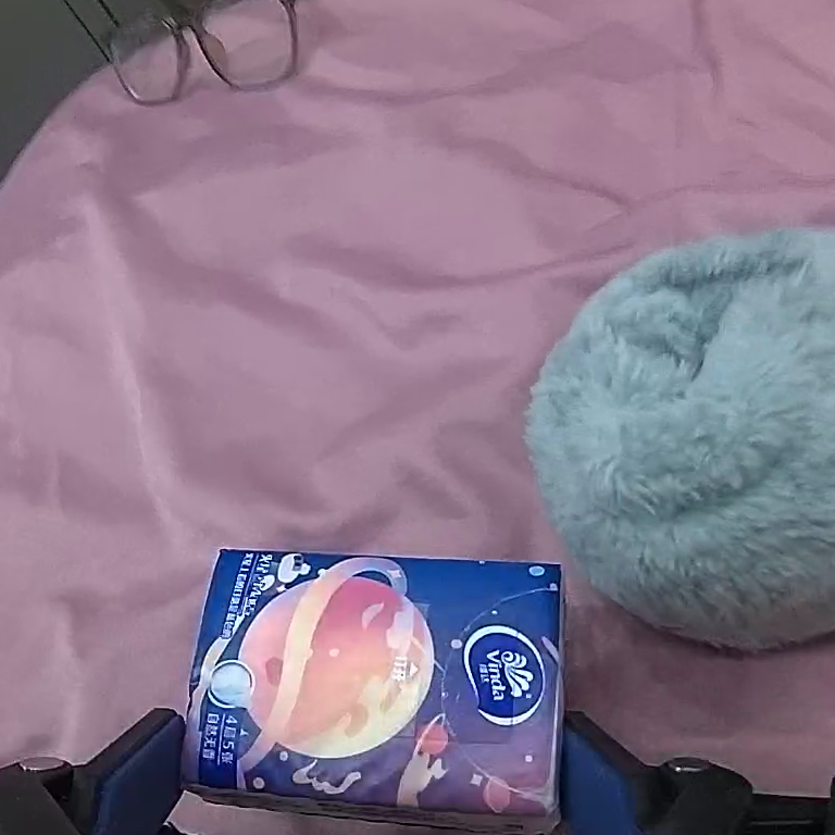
- Would the grey fluffy ball mostly fit inside a crop of the image's right half?
- yes
- Assuming x increases rightward, does the grey fluffy ball have a smaller x-coordinate than the image's centre pixel?
- no
